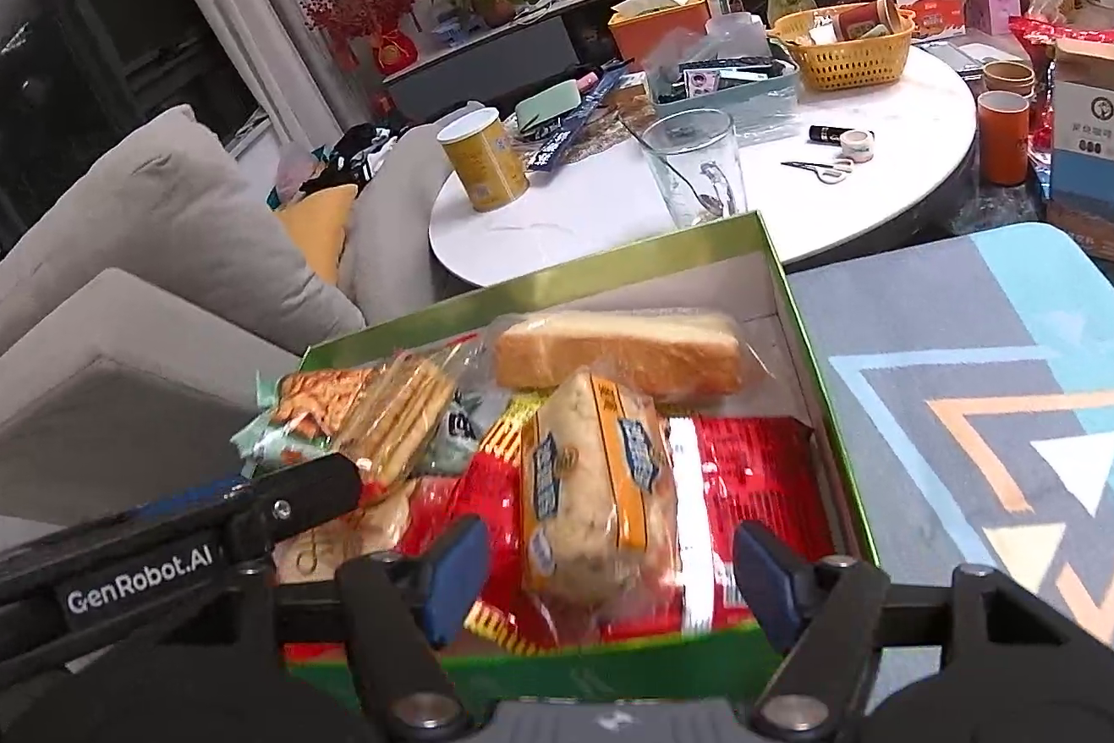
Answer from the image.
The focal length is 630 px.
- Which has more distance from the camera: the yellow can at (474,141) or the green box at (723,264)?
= yellow can
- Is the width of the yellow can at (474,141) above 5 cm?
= Yes
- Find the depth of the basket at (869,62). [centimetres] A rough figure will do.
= 66
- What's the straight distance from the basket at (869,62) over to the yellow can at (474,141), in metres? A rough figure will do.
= 0.50
